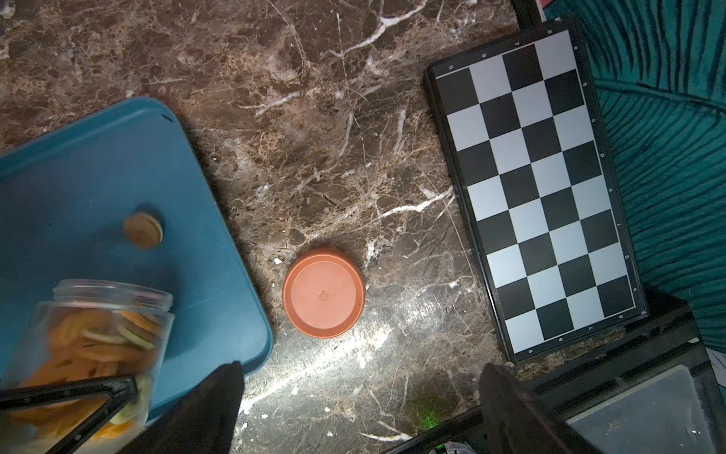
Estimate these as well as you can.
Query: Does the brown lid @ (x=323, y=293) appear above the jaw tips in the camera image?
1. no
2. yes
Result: 2.
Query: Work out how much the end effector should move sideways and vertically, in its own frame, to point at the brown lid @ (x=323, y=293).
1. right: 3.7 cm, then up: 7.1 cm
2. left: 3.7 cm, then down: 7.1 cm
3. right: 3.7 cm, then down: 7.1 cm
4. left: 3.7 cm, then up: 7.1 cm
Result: 2.
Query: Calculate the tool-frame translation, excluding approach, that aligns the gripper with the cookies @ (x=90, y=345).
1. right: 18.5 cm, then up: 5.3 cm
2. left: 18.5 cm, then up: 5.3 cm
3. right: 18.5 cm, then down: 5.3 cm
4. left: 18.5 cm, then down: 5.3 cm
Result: 4.
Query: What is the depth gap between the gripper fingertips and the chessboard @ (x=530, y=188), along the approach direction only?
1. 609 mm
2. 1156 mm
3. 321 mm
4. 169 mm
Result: 4.
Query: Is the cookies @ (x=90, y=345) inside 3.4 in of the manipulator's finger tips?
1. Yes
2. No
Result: 2.
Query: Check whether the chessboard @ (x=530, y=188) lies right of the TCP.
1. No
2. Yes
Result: 2.
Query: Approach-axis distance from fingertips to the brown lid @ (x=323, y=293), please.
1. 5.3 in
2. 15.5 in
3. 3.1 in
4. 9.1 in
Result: 1.
